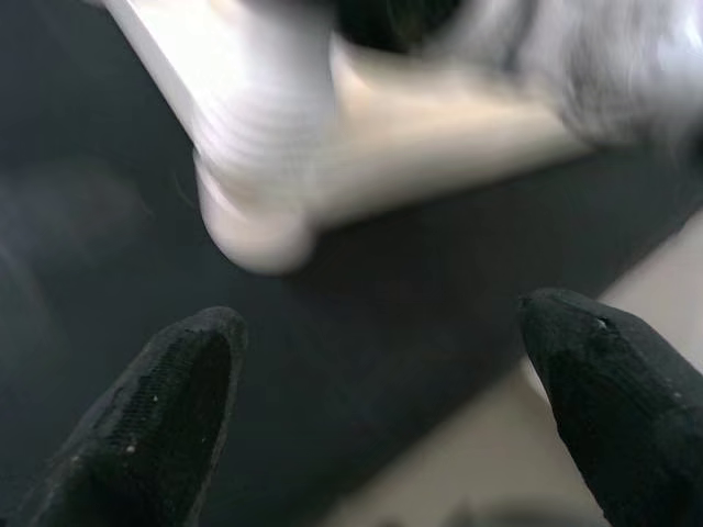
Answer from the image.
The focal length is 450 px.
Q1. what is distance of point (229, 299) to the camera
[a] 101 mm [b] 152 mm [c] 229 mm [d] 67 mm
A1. [c] 229 mm

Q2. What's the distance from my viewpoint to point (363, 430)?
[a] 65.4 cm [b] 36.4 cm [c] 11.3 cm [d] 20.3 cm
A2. [d] 20.3 cm

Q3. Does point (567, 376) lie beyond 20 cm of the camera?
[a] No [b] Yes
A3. [a] No

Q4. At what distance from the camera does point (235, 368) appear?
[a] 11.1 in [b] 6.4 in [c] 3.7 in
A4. [c] 3.7 in

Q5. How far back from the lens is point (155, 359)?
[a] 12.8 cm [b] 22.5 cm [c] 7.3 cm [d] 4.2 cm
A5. [c] 7.3 cm

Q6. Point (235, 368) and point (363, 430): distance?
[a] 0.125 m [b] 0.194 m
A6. [a] 0.125 m

